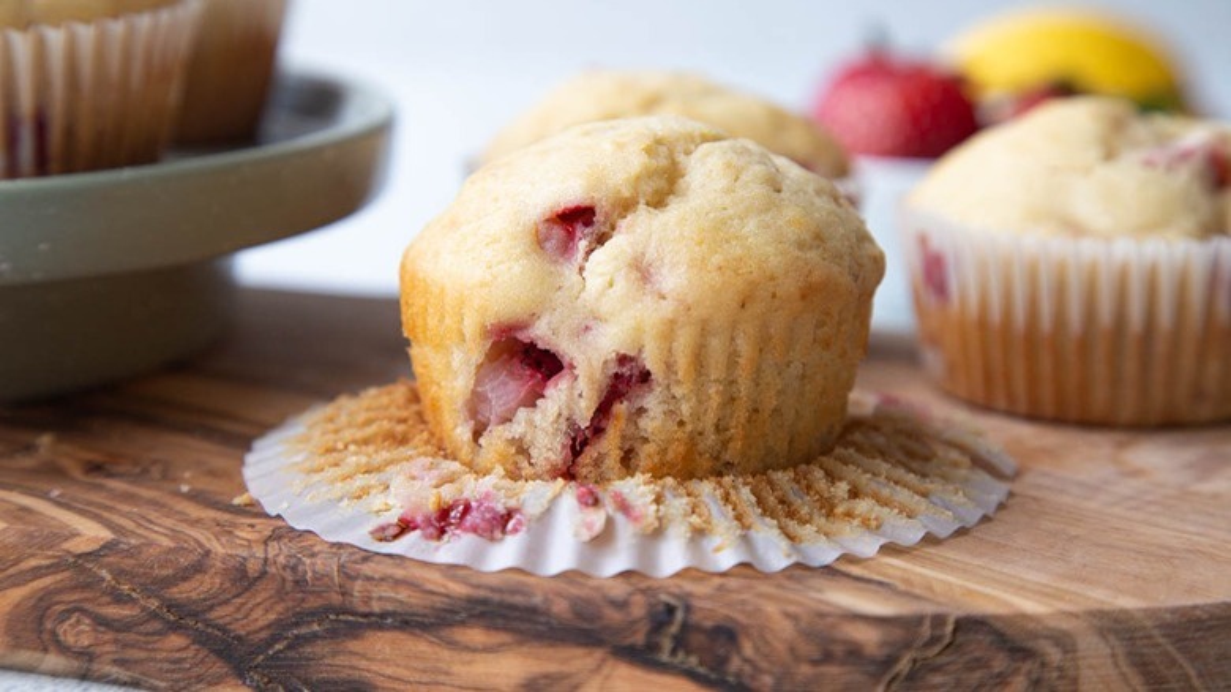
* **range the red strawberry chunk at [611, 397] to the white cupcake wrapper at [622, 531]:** 2 cm
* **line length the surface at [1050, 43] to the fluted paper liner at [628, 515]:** 52 cm
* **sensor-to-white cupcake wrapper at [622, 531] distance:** 30 cm
